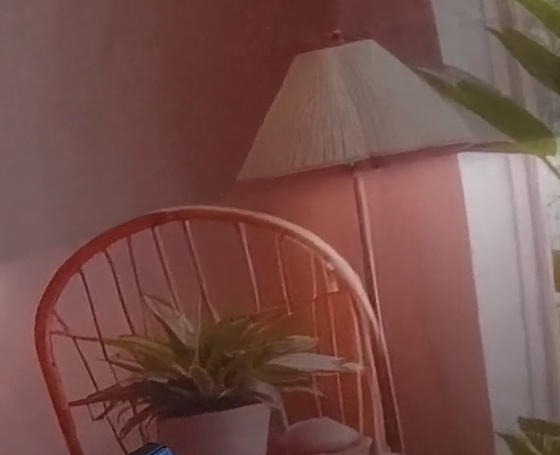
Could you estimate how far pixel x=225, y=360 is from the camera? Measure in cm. 68.6 cm.
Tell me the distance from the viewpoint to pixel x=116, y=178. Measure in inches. 24.9 in.
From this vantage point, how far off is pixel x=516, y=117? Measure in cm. 60.4 cm.
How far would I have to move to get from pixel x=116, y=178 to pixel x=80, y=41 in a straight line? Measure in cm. 15.6 cm.
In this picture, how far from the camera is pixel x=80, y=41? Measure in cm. 60.8 cm.
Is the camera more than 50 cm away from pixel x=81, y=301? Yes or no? Yes.
